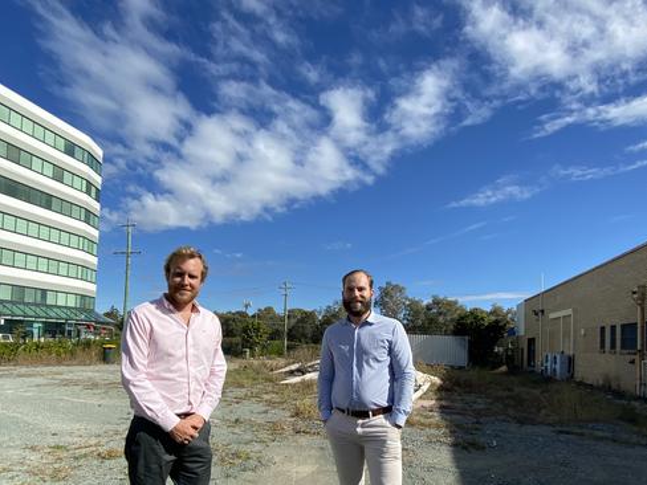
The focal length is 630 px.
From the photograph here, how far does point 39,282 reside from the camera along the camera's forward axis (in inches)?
2009

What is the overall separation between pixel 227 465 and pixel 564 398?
12.2m

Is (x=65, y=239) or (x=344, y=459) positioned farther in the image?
(x=65, y=239)

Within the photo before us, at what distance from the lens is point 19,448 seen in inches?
324

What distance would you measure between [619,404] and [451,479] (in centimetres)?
1201

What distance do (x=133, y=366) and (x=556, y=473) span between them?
6367 millimetres

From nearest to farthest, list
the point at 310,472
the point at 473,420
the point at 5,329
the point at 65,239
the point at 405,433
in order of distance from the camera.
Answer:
the point at 310,472 → the point at 405,433 → the point at 473,420 → the point at 5,329 → the point at 65,239

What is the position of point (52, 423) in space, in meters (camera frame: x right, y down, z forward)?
(-4.67, 3.12, 10.71)

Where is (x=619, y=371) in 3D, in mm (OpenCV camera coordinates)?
(10683, 4668, 23125)

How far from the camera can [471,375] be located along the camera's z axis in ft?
88.7

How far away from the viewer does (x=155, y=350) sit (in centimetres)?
348

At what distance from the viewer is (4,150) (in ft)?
155

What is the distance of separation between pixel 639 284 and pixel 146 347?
21.6m

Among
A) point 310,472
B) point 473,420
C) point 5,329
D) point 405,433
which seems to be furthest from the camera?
point 5,329

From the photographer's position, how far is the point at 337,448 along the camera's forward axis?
4.28 m

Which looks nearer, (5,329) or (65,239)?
(5,329)

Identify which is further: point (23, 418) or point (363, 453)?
point (23, 418)

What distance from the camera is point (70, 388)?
57.2 ft

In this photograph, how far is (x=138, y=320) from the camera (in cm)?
344

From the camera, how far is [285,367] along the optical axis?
28505 millimetres

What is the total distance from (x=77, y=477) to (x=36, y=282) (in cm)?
4870

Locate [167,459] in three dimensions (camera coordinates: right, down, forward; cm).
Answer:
(-85, 119, 342)

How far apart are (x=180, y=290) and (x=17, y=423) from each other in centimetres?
856
